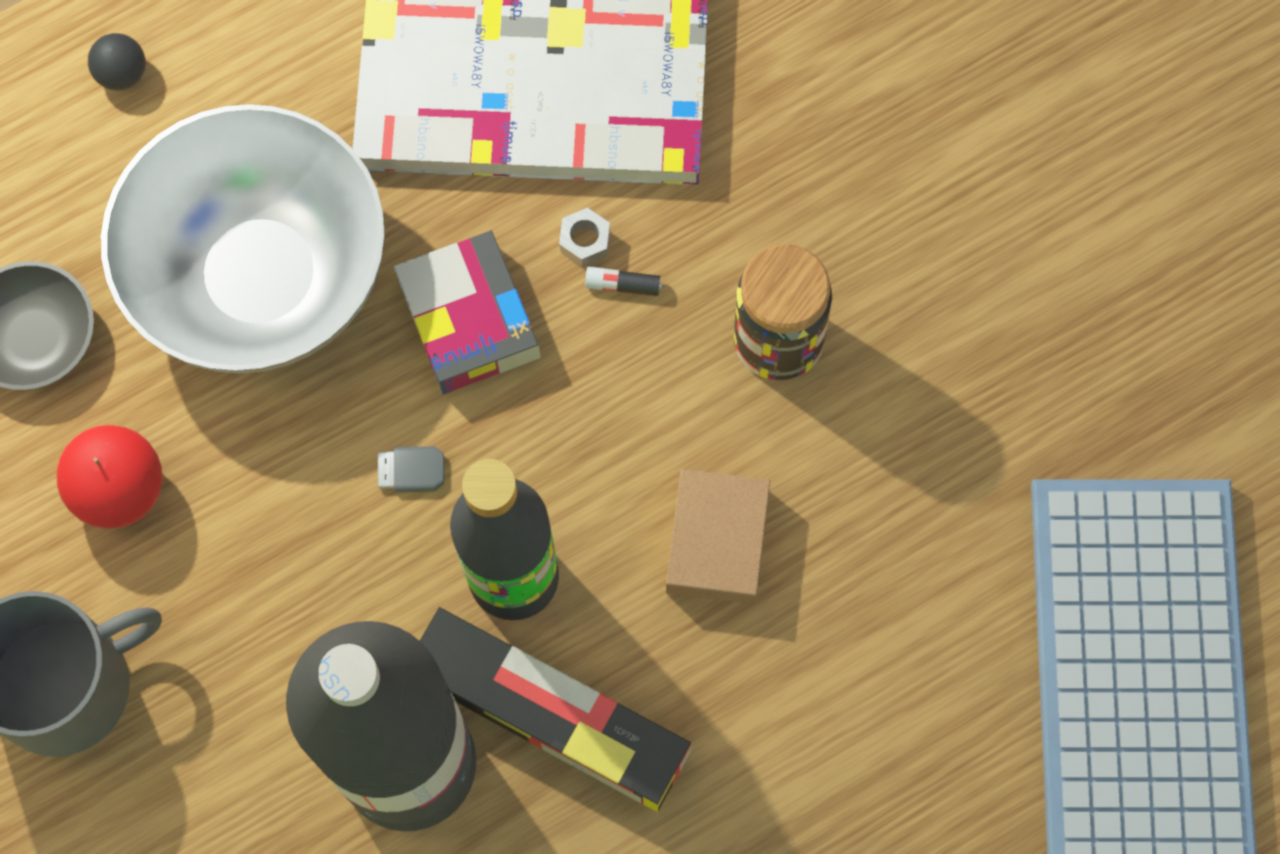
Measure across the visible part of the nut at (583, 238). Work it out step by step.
Real size ≈ 4.1 cm
Edges: (581, 266), (587, 208)
Size in pixels = √((587 − 581)² + (266 − 208)²) = 58 px
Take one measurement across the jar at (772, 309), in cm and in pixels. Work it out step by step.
Real size ≈ 6.0 cm
Edges: (736, 304), (828, 319)
Size in pixels = √((828 − 736)² + (319 − 304)²) = 93 px
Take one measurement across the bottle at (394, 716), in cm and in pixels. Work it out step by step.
Real size ≈ 8.3 cm
Edges: (327, 776), (442, 675)
Size in pixels = √((442 − 327)² + (776 − 675)²) = 153 px
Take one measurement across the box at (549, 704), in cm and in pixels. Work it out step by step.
Real size ≈ 4.8 cm
Edges: (530, 741), (566, 675)
Size in pixels = √((566 − 530)² + (741 − 675)²) = 75 px
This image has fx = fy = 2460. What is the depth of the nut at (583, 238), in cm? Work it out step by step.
Distance = focal length × real size ÷ size in pixels = 2460 × 4.1 ÷ 58 = 173.9 cm
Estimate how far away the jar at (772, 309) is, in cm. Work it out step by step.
Distance = focal length × real size ÷ size in pixels = 2460 × 6.0 ÷ 93 = 158.7 cm
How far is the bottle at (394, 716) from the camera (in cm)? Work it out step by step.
Distance = focal length × real size ÷ size in pixels = 2460 × 8.3 ÷ 153 = 133.5 cm
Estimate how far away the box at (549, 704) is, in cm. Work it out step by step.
Distance = focal length × real size ÷ size in pixels = 2460 × 4.8 ÷ 75 = 157.4 cm
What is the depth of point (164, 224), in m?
1.664
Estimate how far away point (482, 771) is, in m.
1.579
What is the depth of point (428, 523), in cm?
162.6
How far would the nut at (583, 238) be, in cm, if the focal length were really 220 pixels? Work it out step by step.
Distance = focal length × real size ÷ size in pixels = 220 × 4.1 ÷ 58 = 15.6 cm
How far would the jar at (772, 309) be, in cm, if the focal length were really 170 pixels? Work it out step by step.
Distance = focal length × real size ÷ size in pixels = 170 × 6.0 ÷ 93 = 11.0 cm
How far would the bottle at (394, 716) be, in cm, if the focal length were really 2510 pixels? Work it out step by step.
Distance = focal length × real size ÷ size in pixels = 2510 × 8.3 ÷ 153 = 136.2 cm
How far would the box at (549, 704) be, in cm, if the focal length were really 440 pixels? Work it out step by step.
Distance = focal length × real size ÷ size in pixels = 440 × 4.8 ÷ 75 = 28.2 cm
